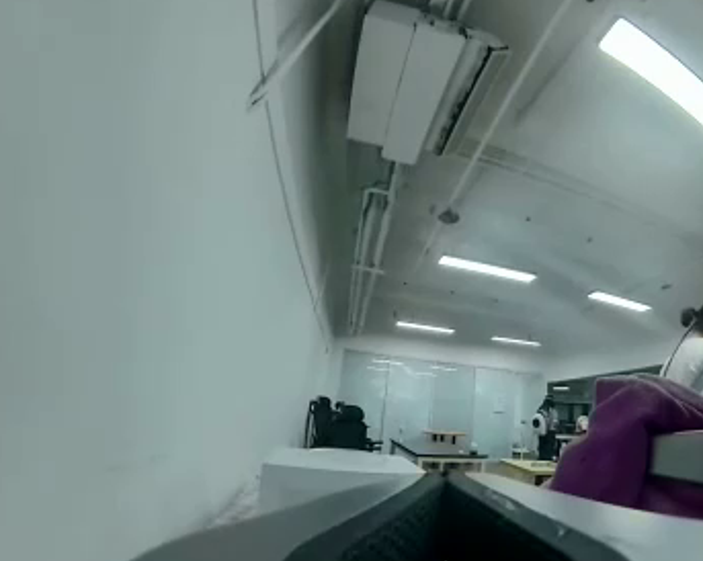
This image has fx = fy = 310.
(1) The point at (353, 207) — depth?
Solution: 4.0m
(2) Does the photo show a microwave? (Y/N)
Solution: N
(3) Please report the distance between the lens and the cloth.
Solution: 0.1m
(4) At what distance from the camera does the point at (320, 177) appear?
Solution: 2.7m
